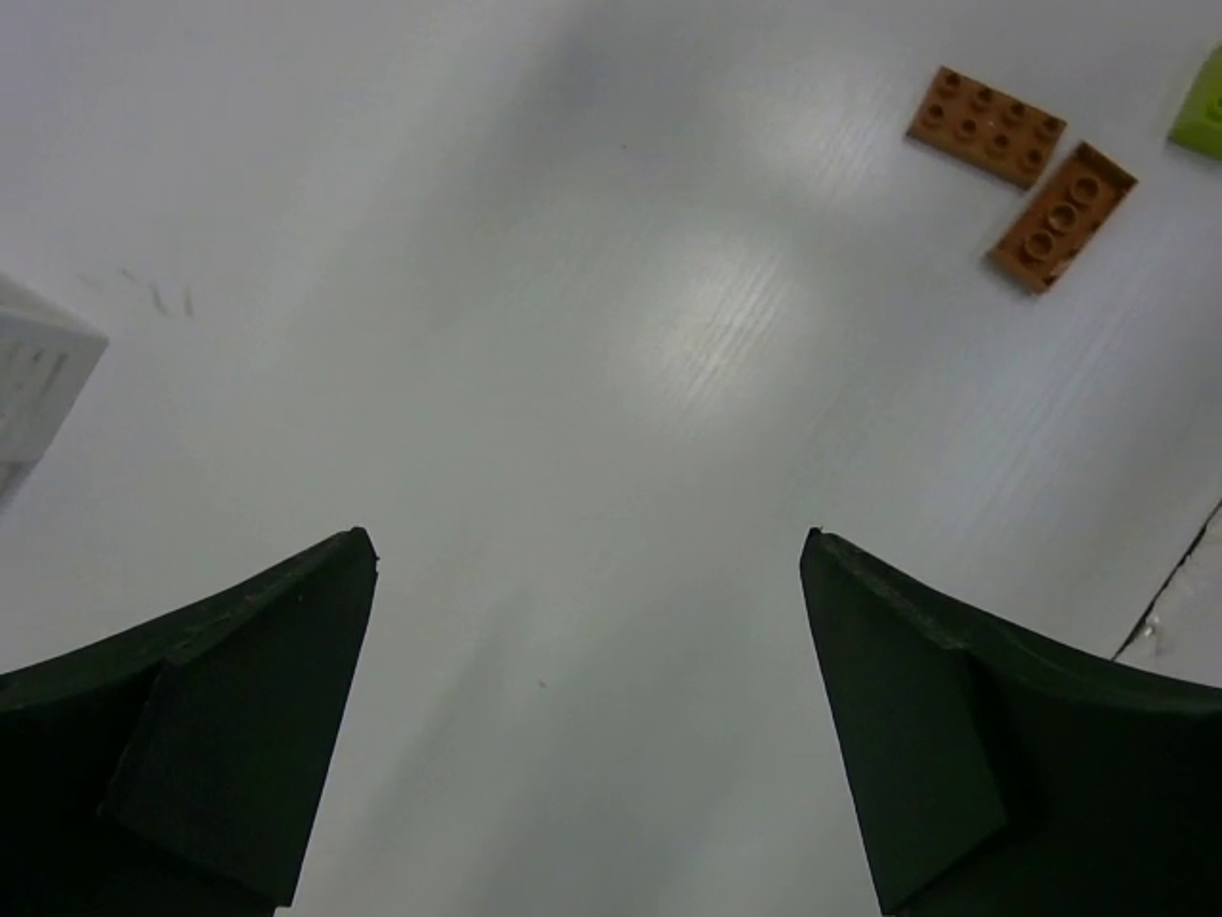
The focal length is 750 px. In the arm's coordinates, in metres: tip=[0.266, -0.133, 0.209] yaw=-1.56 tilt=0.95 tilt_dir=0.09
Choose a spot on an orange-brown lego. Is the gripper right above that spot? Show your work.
Orange-brown lego: pixel (974, 123)
Going straight down, the gripper lands at: (655, 529)
Gap right in the image: about 0.149 m
Gap up in the image: about 0.182 m
Image right, in the arm's axes = (cos(yaw), sin(yaw)) = (cos(-1.56), sin(-1.56)) = (0.011, -1.000)
Image up, in the arm's axes = (-sin(yaw), cos(yaw)) = (1.000, 0.011)
Move = gap right * image right + gap up * image up = 0.149 * (0.011, -1.000) + 0.182 * (1.000, 0.011) = (0.184, -0.147) m
New position = tip + move = (0.266, -0.133) + (0.184, -0.147) = (0.450, -0.280) m
Distance to move = sqrt(0.184^2 + (-0.147)^2) = 0.236 m
Lined up (within 0.02 m)? 0.236 >= 0.02, so no
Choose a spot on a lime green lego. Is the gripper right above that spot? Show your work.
Lime green lego: pixel (1190, 128)
Going straight down, the gripper lands at: (655, 529)
Gap right in the image: about 0.242 m
Gap up in the image: about 0.175 m
Image right, in the arm's axes = (cos(yaw), sin(yaw)) = (cos(-1.56), sin(-1.56)) = (0.011, -1.000)
Image up, in the arm's axes = (-sin(yaw), cos(yaw)) = (1.000, 0.011)
Move = gap right * image right + gap up * image up = 0.242 * (0.011, -1.000) + 0.175 * (1.000, 0.011) = (0.178, -0.240) m
New position = tip + move = (0.266, -0.133) + (0.178, -0.240) = (0.444, -0.373) m
Distance to move = sqrt(0.178^2 + (-0.240)^2) = 0.299 m
Lined up (within 0.02 m)? 0.299 >= 0.02, so no
